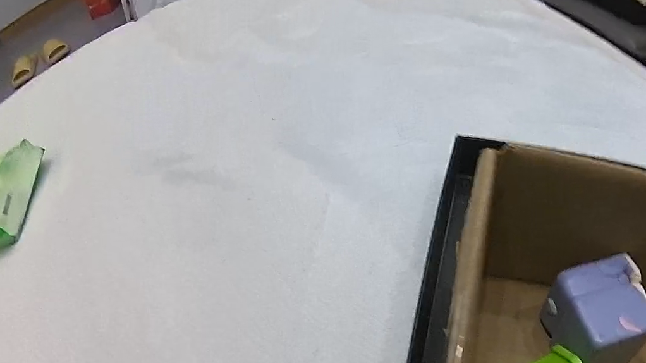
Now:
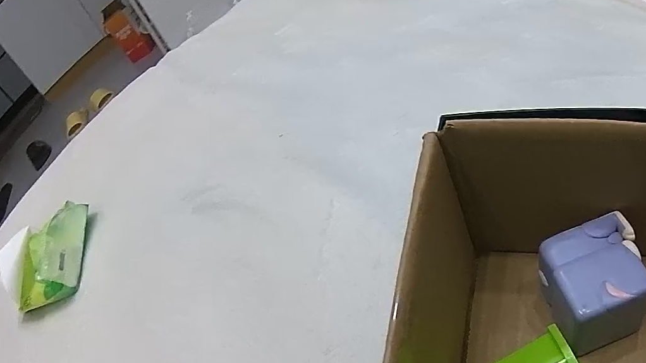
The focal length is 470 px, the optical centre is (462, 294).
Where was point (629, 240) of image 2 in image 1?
[636, 282]
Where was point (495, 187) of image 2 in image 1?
[526, 212]
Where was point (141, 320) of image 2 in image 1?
[92, 286]
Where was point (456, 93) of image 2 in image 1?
[460, 118]
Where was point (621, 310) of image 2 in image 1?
[628, 343]
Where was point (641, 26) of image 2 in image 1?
[634, 88]
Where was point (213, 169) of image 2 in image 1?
[192, 139]
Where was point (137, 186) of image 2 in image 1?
[102, 140]
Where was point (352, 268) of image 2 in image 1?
[345, 268]
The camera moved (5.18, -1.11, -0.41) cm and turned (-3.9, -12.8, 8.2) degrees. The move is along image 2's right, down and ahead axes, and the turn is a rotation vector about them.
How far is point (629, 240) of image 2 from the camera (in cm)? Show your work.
Match in image 1: (636, 282)
Lens distortion: too large to triangulate
Estimated depth ≈ 18.9 cm
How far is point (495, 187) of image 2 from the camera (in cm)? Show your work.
Match in image 1: (526, 212)
Lens distortion: small
With the camera's turn undone = (526, 212) rotated by (3.9, 12.8, -8.2) degrees = (624, 156)
Shift in x = 624 − 495 = 129 px
Pixels from centre = 624 − 462 = 162 px
Depth = (focal length × move right − pixels from centre × move ahead) ÷ shift = (470 × 5.18 − 162 × (-0.41)) ÷ 129 = (2434.6 − (-66.42)) ÷ 129 = 2501.02 ÷ 129 = 19.4 cm
